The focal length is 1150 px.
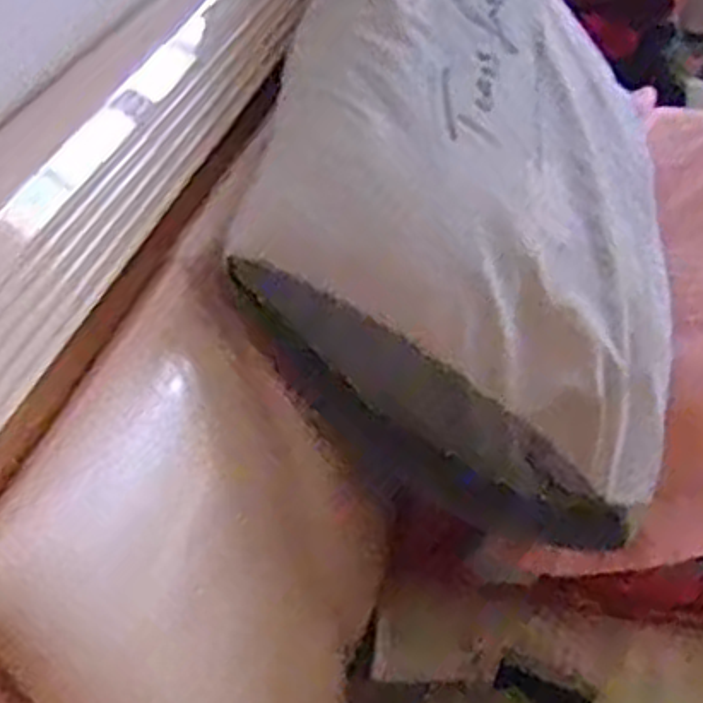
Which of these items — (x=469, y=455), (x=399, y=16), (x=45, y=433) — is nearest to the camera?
(x=45, y=433)

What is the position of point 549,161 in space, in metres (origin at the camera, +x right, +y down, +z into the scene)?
(0.157, -0.150, 0.899)

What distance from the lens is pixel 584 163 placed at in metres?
0.94

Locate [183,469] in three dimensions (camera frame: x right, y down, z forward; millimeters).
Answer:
(-110, 77, 763)

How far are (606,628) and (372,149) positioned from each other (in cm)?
45.7

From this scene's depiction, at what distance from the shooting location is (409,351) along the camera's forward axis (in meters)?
0.74

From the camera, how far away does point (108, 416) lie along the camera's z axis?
0.74 metres

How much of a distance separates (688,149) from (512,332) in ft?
1.66

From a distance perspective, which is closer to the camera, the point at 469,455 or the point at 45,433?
the point at 45,433

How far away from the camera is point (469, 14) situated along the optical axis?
3.072 feet

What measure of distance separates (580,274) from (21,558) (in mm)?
430

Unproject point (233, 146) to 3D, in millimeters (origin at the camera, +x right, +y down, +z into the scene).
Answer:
(-79, -137, 773)

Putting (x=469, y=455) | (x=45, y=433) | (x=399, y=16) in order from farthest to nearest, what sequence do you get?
(x=399, y=16) → (x=469, y=455) → (x=45, y=433)

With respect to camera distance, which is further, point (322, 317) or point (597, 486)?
point (597, 486)

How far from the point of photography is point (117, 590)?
2.430 feet

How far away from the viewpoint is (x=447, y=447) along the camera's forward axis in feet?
2.62

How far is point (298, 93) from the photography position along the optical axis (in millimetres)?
795

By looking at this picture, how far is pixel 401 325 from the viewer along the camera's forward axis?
0.72 m

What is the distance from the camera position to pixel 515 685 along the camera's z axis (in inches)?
34.30

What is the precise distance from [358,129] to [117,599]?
1.133 ft

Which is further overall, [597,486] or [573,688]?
[573,688]

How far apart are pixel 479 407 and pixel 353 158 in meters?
0.19

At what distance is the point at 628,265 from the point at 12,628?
525 millimetres
